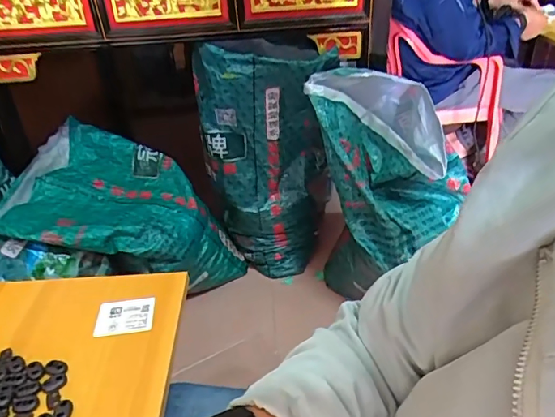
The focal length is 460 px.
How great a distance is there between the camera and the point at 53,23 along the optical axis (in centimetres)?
94.8

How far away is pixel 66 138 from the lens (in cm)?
122.7

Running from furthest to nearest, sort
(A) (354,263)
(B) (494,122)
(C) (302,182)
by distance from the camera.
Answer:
(B) (494,122), (C) (302,182), (A) (354,263)

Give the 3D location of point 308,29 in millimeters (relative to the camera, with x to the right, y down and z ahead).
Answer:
(65, -378, 979)

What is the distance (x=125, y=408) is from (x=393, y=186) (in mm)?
789

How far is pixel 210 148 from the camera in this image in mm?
1129

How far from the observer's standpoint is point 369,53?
1024 millimetres

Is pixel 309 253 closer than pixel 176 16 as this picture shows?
No

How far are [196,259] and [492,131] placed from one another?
94.3cm

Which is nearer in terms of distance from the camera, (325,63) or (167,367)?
(167,367)

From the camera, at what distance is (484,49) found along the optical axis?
46.25 inches

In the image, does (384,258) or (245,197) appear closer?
(384,258)

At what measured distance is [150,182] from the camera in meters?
1.193

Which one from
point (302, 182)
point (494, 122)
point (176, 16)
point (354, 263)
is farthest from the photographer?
point (494, 122)

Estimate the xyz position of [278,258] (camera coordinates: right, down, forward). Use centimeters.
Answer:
(0.2, 13.6, 126.2)

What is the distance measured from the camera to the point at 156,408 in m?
0.416

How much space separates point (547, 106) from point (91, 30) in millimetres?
983

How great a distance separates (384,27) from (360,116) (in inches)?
7.57

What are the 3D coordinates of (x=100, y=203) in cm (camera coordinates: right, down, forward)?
(-43.6, -1.3, 114.1)

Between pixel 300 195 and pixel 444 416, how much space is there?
99.7 centimetres

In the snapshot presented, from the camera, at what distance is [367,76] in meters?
0.983

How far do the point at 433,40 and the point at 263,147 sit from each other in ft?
1.656

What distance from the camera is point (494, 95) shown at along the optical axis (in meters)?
1.304
